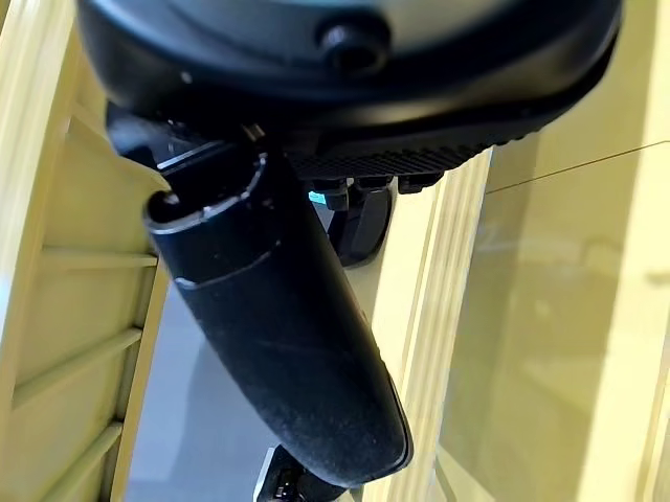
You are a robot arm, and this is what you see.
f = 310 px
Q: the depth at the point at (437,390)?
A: about 32.8 cm
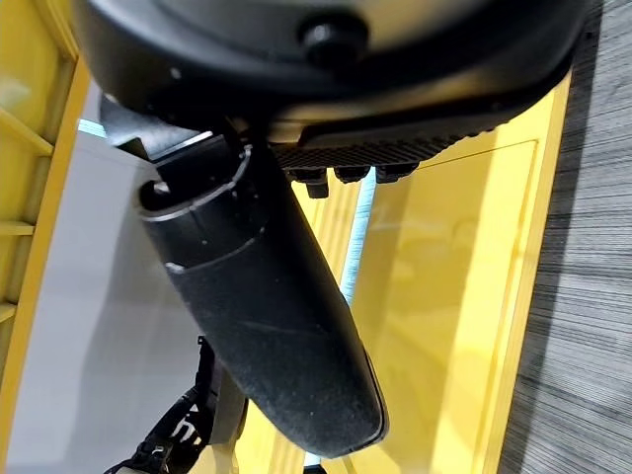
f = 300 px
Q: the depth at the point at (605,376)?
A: about 50.4 cm
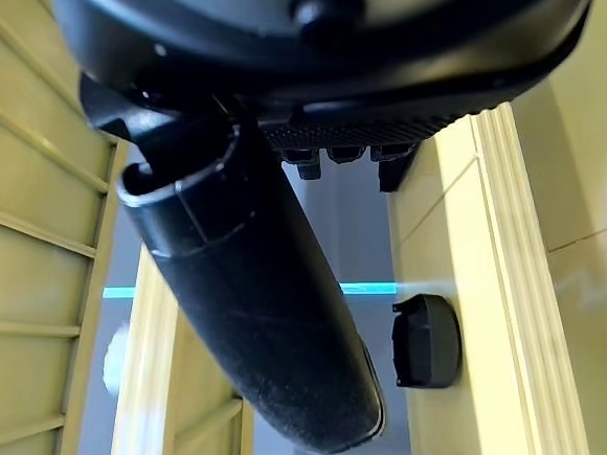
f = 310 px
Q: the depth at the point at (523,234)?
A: about 34.8 cm
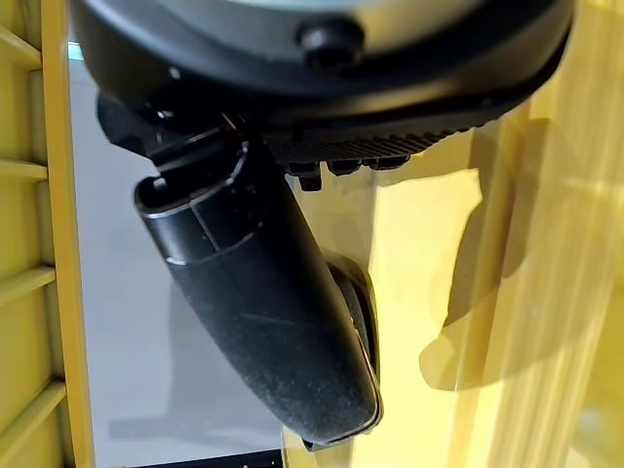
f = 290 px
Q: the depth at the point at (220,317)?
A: about 6.1 cm
